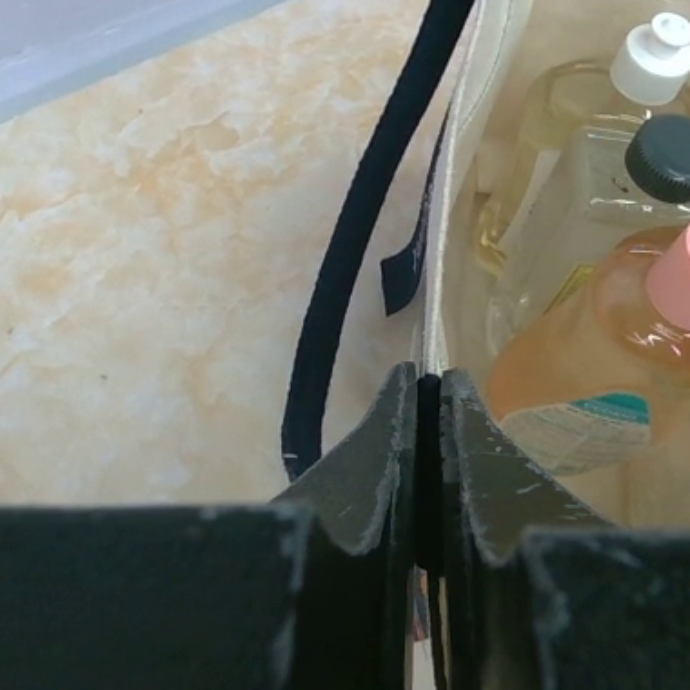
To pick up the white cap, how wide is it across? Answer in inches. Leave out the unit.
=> 1.1
